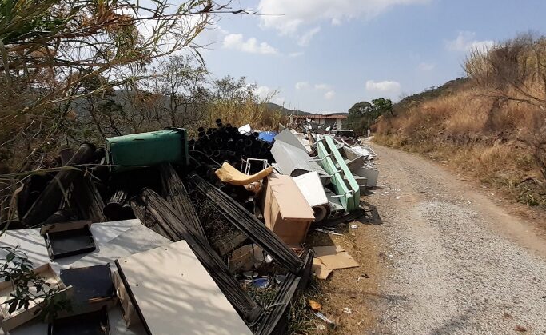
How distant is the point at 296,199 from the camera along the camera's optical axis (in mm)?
4474

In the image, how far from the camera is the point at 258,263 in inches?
148

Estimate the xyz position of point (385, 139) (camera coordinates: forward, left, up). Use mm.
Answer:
(17538, -5464, 1357)

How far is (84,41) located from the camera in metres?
1.58

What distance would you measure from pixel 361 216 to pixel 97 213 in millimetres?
3664

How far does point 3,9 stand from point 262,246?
2856mm

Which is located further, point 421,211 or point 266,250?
point 421,211

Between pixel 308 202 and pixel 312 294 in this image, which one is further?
pixel 308 202

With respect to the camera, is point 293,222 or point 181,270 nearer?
point 181,270

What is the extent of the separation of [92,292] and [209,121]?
7.54 meters

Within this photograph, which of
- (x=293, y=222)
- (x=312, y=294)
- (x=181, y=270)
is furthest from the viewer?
(x=293, y=222)

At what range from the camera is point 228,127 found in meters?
6.18

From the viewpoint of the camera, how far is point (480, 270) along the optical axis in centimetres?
402

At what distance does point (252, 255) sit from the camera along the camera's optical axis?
3.74 m

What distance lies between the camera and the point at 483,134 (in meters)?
10.2

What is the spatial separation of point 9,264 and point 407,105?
21680 millimetres

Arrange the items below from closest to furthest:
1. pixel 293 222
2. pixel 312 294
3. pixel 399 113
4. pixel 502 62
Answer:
1. pixel 312 294
2. pixel 293 222
3. pixel 502 62
4. pixel 399 113

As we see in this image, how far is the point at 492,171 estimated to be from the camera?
25.6 feet

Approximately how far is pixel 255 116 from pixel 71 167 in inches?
384

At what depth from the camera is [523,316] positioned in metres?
3.20

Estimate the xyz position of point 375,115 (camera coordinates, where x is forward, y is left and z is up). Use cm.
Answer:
(3033, -858, 436)

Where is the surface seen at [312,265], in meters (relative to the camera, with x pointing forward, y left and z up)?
(3.93, -0.43, -1.06)

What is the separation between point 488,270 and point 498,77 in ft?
32.7
